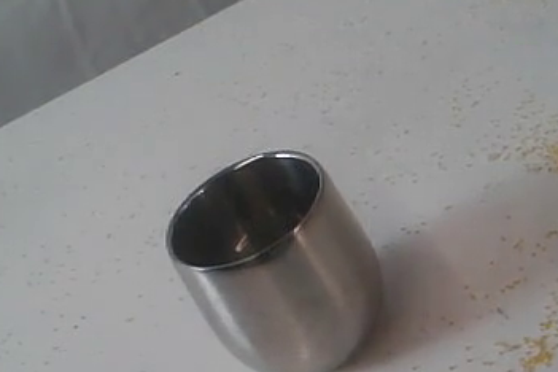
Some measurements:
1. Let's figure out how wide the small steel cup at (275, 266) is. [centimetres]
7
